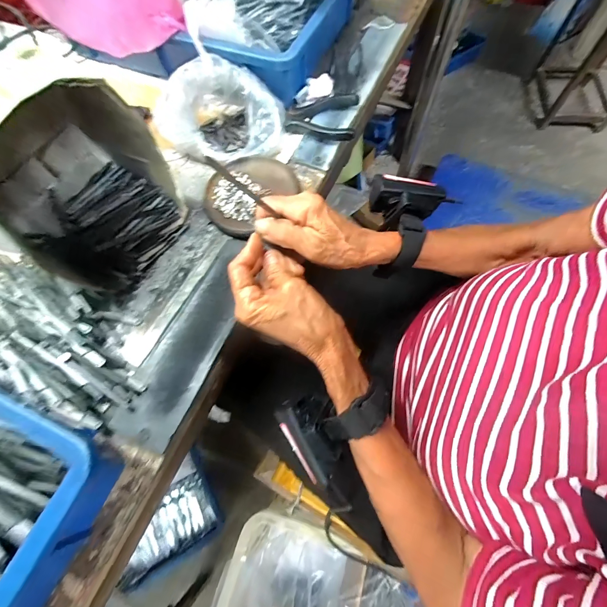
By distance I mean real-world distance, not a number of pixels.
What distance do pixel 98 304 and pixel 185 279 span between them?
9.2 cm

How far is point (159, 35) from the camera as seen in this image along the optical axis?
388mm

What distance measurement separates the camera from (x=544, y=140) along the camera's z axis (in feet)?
4.132

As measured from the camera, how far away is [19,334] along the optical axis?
0.287 meters

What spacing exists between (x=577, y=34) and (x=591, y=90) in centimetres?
37.6

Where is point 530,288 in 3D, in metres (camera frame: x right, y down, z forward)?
(0.185, -0.012, 0.253)

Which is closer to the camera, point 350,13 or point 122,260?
point 122,260

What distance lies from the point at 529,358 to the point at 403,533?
0.156 meters

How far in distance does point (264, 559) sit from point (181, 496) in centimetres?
35.4

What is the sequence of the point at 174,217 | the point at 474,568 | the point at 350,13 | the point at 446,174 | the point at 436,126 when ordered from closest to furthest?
the point at 474,568
the point at 174,217
the point at 350,13
the point at 446,174
the point at 436,126

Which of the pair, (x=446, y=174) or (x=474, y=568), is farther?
(x=446, y=174)

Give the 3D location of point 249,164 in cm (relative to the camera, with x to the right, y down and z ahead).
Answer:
(-6.9, -17.5, 39.2)

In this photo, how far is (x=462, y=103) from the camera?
1.364 m

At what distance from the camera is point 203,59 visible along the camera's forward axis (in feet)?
1.194

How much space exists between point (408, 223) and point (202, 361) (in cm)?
23.5

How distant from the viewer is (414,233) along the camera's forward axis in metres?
0.293

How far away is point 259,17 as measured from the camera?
16.03 inches

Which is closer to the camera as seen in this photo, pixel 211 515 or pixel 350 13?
pixel 350 13

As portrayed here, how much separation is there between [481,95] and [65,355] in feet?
5.785

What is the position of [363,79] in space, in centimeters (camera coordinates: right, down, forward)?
(8.6, -32.1, 44.5)

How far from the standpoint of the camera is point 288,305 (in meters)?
0.233

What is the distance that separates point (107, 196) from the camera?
0.347 m

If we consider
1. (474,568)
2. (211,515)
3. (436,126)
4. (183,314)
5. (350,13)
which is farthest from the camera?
(436,126)
